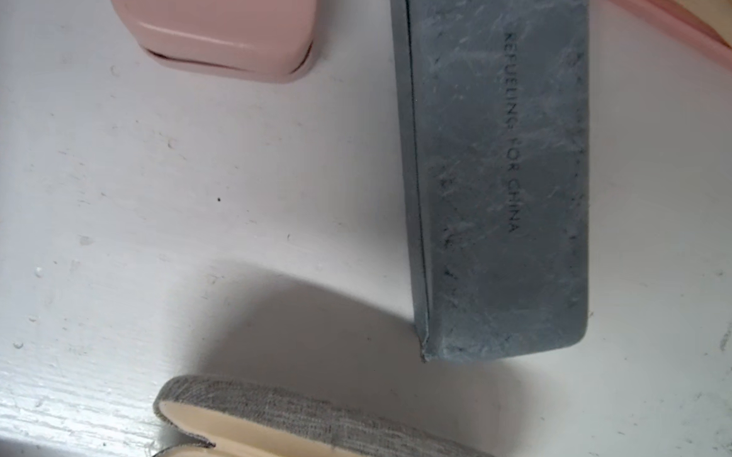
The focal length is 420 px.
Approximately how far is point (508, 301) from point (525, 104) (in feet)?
0.226

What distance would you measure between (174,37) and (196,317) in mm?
98

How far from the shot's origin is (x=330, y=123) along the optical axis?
0.183 metres

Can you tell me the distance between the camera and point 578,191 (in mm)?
172

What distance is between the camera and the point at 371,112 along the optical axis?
18.7 cm

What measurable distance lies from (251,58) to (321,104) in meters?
0.037

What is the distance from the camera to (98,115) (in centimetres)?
16.2

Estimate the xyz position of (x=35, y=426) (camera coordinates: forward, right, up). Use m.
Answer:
(0.158, -0.138, -0.077)

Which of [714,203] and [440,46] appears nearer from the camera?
[440,46]

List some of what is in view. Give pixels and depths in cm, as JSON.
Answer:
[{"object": "raised lid", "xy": [350, 434], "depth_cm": 13.7}]

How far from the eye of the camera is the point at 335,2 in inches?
7.18

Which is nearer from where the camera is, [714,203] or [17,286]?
[17,286]

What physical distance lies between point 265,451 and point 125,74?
0.142 meters

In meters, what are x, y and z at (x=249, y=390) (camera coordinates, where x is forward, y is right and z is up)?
(0.140, -0.041, -0.053)

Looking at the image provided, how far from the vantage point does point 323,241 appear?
0.184 meters

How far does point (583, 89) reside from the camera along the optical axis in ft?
0.560

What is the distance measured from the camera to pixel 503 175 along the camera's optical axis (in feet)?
0.545
